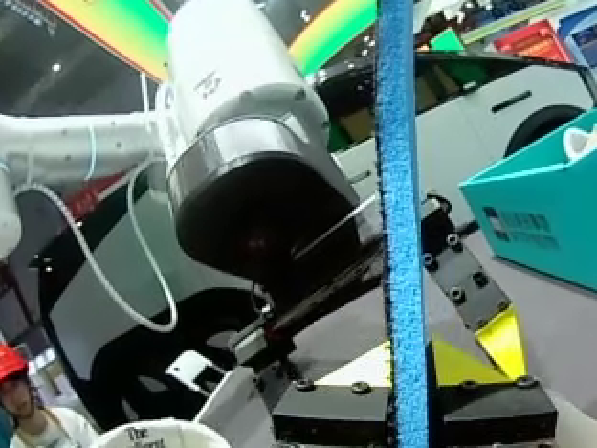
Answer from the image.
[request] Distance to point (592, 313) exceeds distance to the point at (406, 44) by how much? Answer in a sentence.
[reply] Point (592, 313) is farther from the camera than the point at (406, 44) by 23 centimeters.
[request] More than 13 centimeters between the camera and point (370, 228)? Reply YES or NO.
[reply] YES
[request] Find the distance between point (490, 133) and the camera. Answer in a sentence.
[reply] From the lens, point (490, 133) is about 239 centimeters away.
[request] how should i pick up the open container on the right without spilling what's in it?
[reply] keep it level, hold both sides
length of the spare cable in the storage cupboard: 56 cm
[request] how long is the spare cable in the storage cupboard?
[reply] 56 cm
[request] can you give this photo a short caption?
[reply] a white robot arm reaches across a busy indoor display with a car behind it.
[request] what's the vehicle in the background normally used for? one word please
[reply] transport
